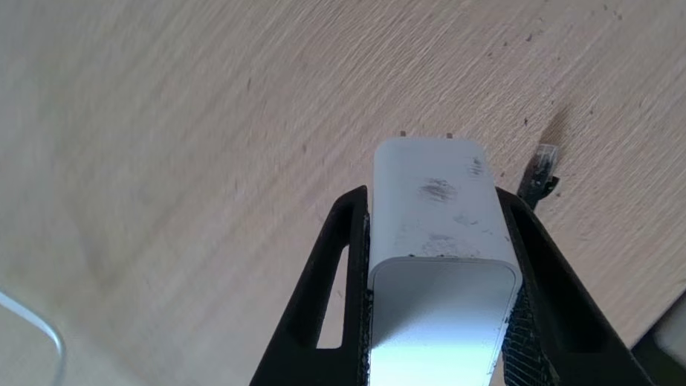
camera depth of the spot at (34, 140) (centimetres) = 25
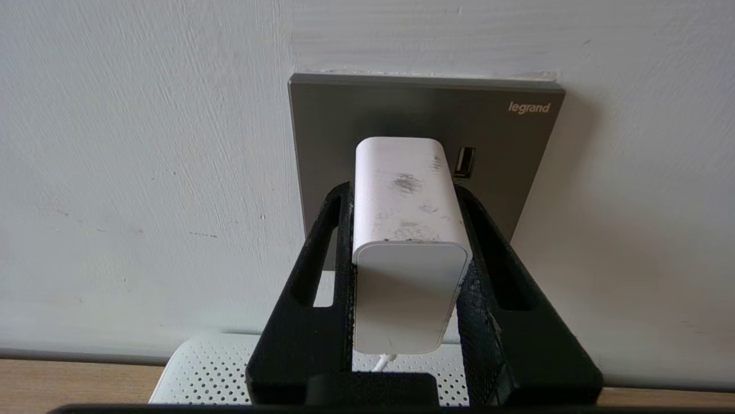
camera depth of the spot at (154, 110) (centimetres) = 13
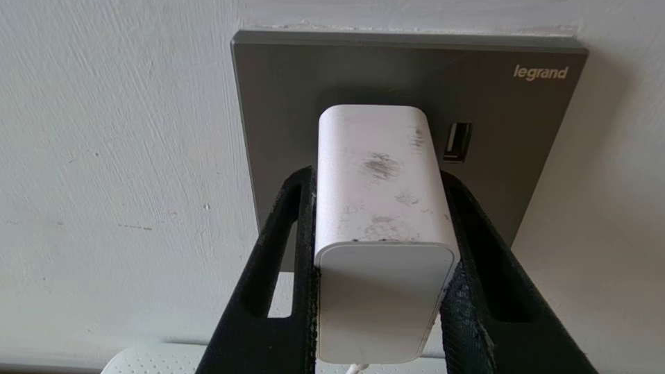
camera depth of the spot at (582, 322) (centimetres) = 19
